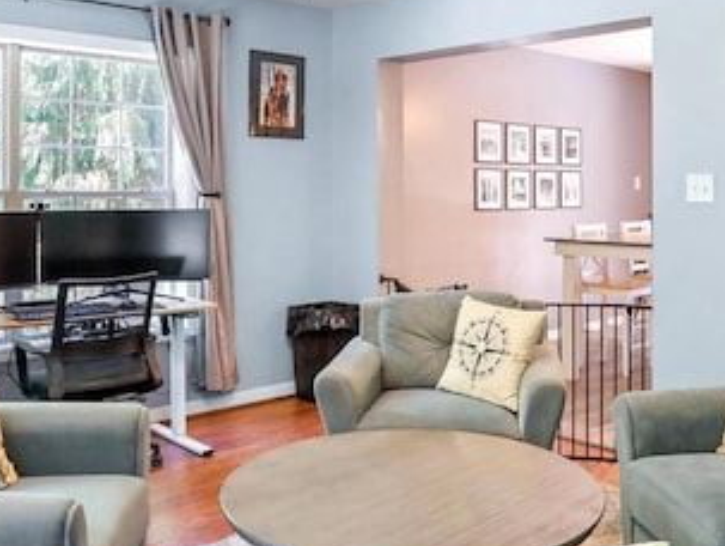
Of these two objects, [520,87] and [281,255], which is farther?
[520,87]

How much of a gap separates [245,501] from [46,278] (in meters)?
2.34

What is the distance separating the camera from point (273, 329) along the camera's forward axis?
5.47 metres

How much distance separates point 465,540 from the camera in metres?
2.12

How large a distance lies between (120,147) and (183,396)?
147 centimetres

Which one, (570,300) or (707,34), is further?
(570,300)

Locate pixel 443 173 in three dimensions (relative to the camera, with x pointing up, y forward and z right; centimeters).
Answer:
(79, 652, 64)

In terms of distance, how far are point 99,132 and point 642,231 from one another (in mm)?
4931

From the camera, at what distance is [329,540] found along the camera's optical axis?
2125 mm

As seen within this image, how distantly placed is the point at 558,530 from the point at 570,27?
287 cm

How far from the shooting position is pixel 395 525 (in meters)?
2.21

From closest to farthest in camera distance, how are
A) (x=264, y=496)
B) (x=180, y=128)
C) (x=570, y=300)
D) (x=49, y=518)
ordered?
1. (x=49, y=518)
2. (x=264, y=496)
3. (x=180, y=128)
4. (x=570, y=300)

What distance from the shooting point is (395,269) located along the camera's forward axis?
5558 mm

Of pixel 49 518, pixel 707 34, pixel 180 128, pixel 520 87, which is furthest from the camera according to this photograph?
pixel 520 87

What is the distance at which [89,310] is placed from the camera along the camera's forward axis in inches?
151

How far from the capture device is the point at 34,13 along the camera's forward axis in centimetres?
434

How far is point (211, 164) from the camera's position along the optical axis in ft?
16.2

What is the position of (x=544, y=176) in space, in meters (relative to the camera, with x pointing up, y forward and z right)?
(0.88, 7.46, 1.64)

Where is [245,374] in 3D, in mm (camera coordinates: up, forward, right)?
(-620, 5319, -724)

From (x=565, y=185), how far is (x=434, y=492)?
225 inches

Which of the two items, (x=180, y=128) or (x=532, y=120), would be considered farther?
(x=532, y=120)

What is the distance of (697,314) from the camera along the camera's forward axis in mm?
3840

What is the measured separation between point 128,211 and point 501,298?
2011 millimetres
